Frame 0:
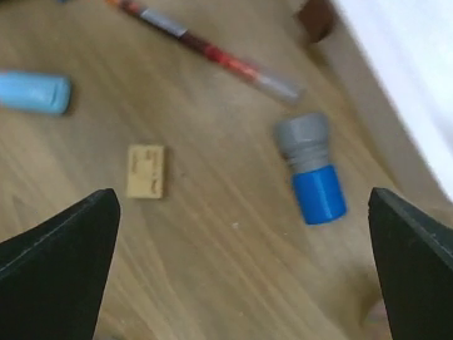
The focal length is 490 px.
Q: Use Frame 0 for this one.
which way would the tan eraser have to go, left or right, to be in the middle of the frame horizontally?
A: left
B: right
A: B
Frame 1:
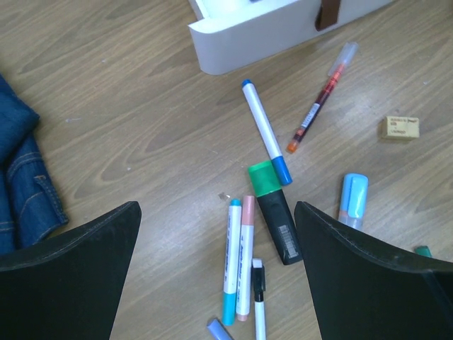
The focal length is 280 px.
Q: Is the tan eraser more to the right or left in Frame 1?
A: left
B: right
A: B
